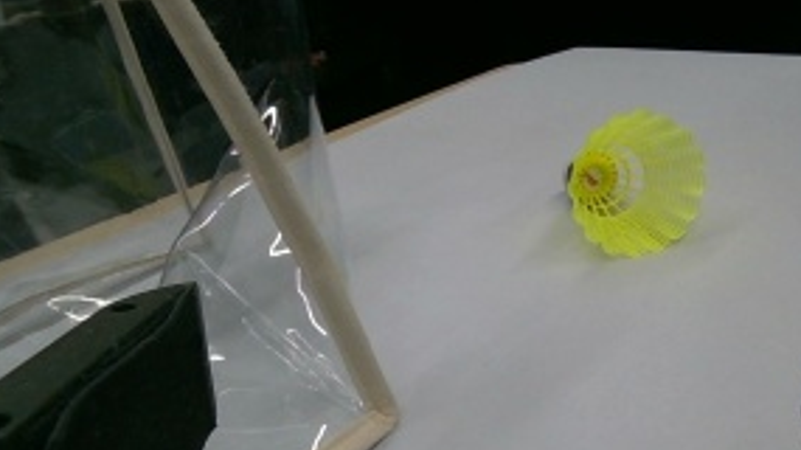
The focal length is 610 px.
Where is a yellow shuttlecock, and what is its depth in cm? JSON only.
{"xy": [639, 167], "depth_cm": 28.5}
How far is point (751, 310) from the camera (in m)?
0.236
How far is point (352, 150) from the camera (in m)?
0.473
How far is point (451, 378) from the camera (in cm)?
22.5
